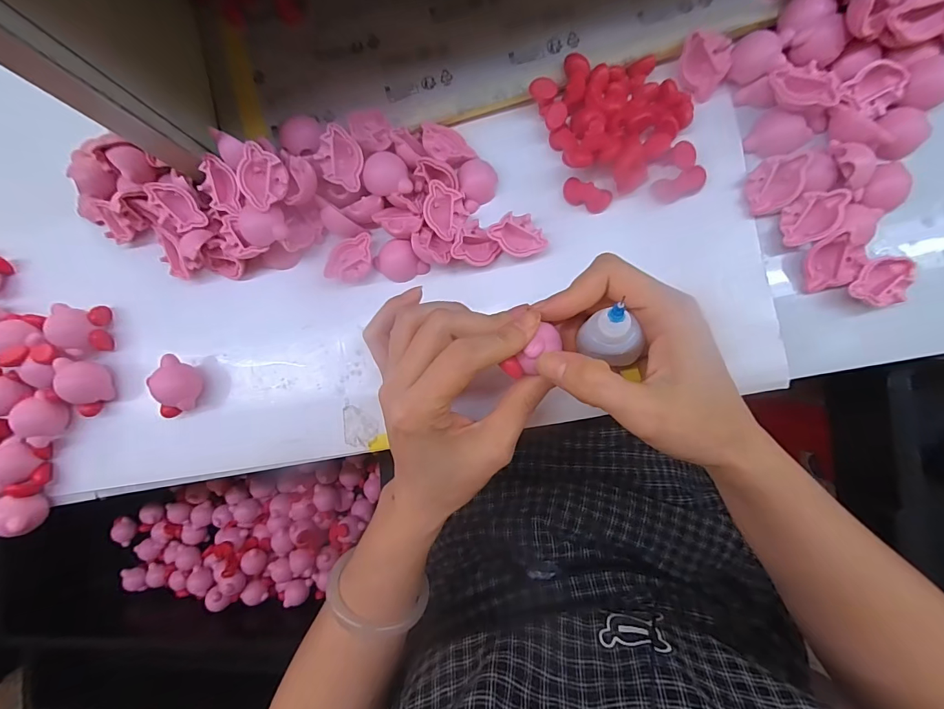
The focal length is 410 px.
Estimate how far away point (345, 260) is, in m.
0.27
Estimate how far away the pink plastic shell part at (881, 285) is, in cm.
24.3
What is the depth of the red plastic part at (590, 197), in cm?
26.8
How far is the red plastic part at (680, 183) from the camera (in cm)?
25.9
